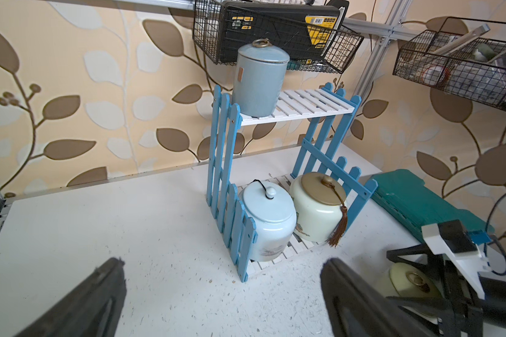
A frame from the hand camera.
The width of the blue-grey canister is 74 millimeters.
